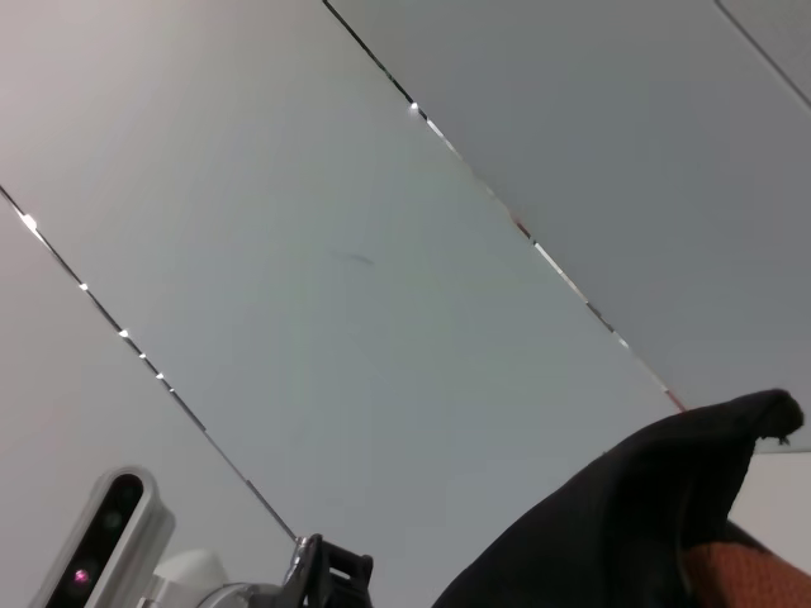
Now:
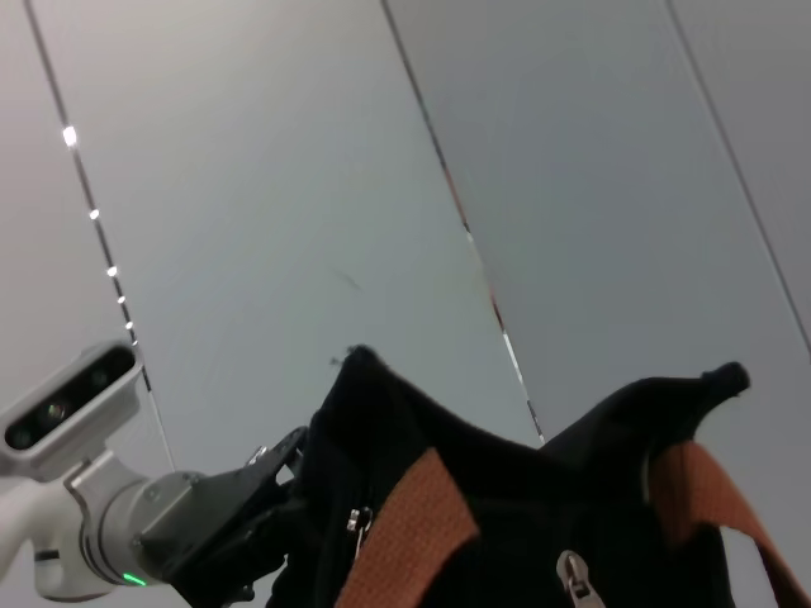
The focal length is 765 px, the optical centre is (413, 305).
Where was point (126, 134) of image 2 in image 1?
[75, 209]
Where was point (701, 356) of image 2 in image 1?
[737, 194]
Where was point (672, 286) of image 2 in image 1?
[679, 134]
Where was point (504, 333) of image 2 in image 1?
[535, 243]
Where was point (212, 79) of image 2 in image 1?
[133, 115]
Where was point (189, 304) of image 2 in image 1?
[209, 348]
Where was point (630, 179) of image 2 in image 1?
[591, 38]
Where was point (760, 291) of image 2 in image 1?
[775, 104]
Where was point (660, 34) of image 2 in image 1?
out of view
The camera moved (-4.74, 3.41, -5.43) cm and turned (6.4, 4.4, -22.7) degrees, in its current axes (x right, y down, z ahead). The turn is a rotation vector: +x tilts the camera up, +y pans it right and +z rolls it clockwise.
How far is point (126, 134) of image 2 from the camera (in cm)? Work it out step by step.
Match in image 1: (75, 209)
Lens distortion: small
With the camera's turn undone = (75, 209) rotated by (-6.4, -4.4, 22.7) degrees = (59, 155)
Disparity in x = 59 - 126 = -67 px
Pixels from centre = 59 - 413 = -354 px
Depth = (focal length * move right - pixels from centre * move ahead) / disparity = (765 * (-4.74) - (-354) * (-5.43)) / (-67) = (-3626.1 - 1922.22) / (-67) = -5548.32 / (-67) = 82.8 cm
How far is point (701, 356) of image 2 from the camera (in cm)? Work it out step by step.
Match in image 1: (737, 194)
Lens distortion: small
With the camera's turn undone = (737, 194) rotated by (-6.4, -4.4, 22.7) degrees = (671, 398)
Disparity in y = 398 - 356 = 42 px
Pixels from centre = 398 - 305 = 93 px
Depth = (focal length * move down - pixels from centre * move ahead) / disparity = (765 * 3.41 - 93 * (-5.43)) / 42 = (2608.65 - (-504.99)) / 42 = 3113.64 / 42 = 74.1 cm
